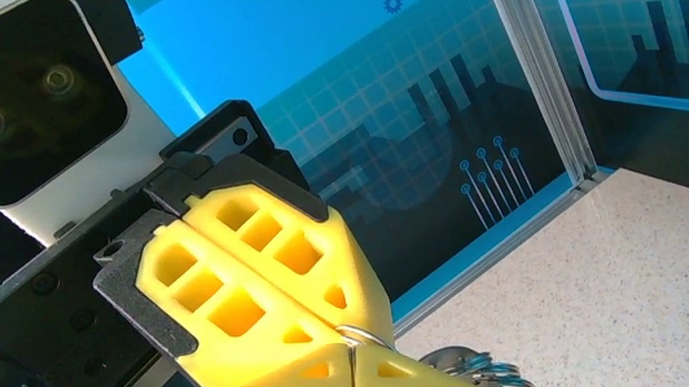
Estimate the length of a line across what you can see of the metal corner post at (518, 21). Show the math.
Real span ≈ 5.2 cm
Edges: (505, 27), (537, 14)
Apparent span = √((537 - 505)² + (27 - 14)²) = 35 px
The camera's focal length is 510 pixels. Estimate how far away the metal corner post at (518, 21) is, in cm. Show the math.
Depth = focal length · real span / apparent span = 510 · 5.2 / 35 = 75.8 cm
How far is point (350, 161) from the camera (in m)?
0.806
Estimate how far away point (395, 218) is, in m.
0.857
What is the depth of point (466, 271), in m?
0.859
